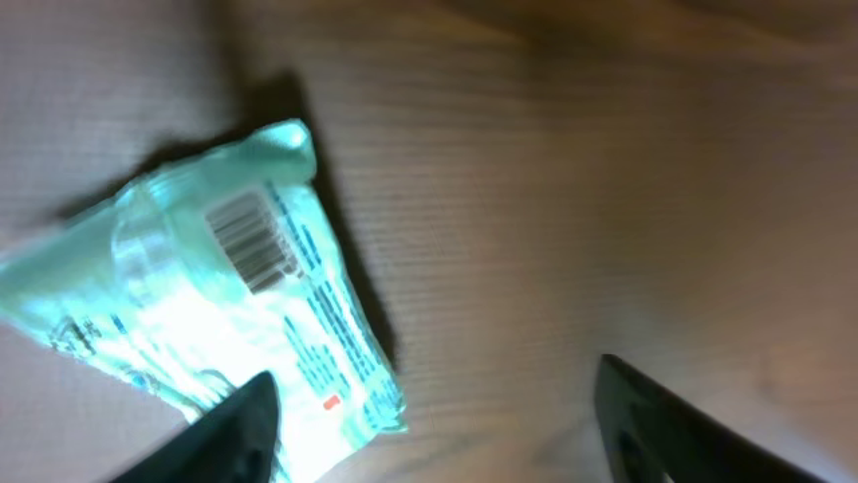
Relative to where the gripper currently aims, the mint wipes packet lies 0.055 meters to the left and 0.019 meters up.
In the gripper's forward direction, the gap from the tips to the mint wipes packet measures 0.014 meters.
